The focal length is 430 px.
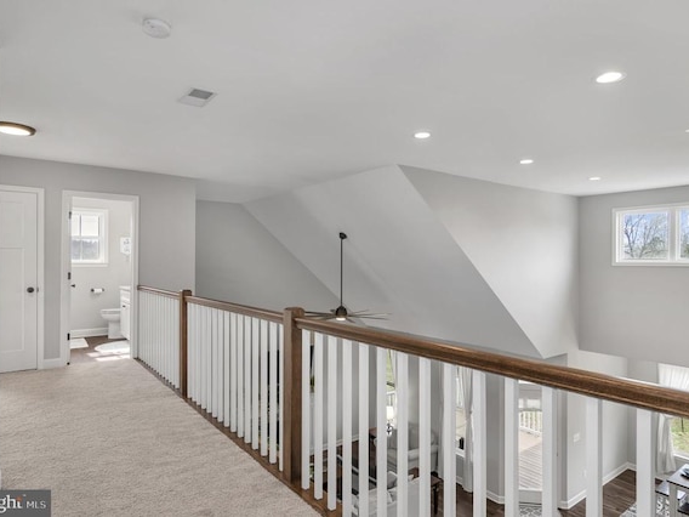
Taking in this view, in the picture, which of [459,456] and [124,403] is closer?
[124,403]

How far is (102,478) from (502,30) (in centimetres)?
307

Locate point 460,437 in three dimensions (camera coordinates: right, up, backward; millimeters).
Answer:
(2277, -3512, -8460)

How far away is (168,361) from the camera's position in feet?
14.0

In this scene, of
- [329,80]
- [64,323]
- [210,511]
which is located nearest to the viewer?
[210,511]

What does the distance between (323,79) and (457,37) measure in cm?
87

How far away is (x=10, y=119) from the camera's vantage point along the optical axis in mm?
3512

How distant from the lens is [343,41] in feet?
7.25

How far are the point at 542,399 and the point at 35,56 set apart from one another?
9.84 ft

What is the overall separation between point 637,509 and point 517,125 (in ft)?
9.75

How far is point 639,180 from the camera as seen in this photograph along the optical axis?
5.57 m

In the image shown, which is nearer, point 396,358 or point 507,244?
point 396,358

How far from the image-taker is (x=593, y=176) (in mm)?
5351

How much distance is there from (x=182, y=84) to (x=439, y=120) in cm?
185

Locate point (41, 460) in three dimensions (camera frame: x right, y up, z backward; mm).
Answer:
(-1746, -1166, -2552)

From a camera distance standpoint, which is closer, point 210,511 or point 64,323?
point 210,511

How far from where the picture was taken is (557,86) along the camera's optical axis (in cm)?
267

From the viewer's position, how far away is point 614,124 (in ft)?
11.0

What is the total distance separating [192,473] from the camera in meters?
2.41

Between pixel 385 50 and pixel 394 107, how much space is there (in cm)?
83

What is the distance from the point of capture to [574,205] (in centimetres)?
706

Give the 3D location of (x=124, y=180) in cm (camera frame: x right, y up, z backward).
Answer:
(-265, 94, -529)

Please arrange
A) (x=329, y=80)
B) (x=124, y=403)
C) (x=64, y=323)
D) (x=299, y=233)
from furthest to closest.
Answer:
(x=299, y=233) > (x=64, y=323) > (x=124, y=403) > (x=329, y=80)
